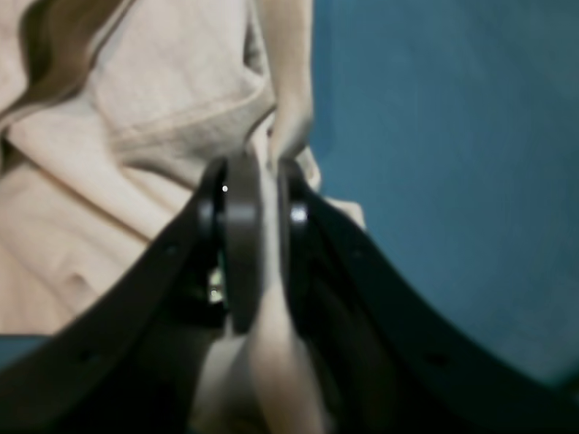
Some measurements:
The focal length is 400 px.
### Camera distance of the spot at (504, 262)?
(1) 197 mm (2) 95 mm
2

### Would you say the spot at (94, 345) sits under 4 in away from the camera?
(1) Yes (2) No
1

